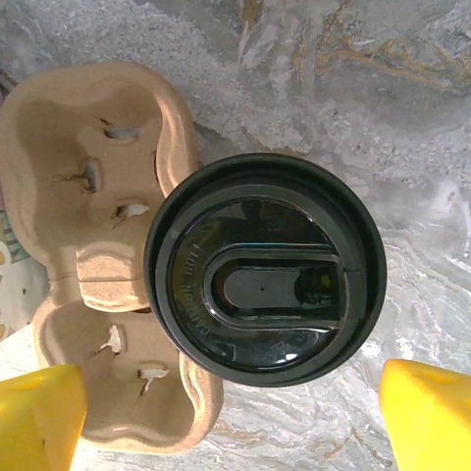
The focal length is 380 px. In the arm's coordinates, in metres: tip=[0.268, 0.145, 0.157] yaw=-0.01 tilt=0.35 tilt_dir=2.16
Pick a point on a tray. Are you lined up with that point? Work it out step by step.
Tray: at (95, 196)
Going straight down, the gripper lands at: (254, 323)
Offset right in the image ~ -0.114 m
Offset up in the image ~ 0.039 m
Image right, in the arm's axes = (cos(yaw), sin(yaw)) = (cos(-0.01), sin(-0.01)) = (1.000, -0.010)
Image up, in the arm's axes = (-sin(yaw), cos(yaw)) = (0.010, 1.000)
Move = offset right * image right + offset up * image up = -0.114 * (1.000, -0.010) + 0.039 * (0.010, 1.000) = (-0.114, 0.040) m
Target = tip + move = (0.268, 0.145) + (-0.114, 0.040) = (0.154, 0.185) m
Distance to move = sqrt((-0.114)**2 + 0.040**2) = 0.121 m
Lined up (within 0.02 m)? 0.121 >= 0.02, so no
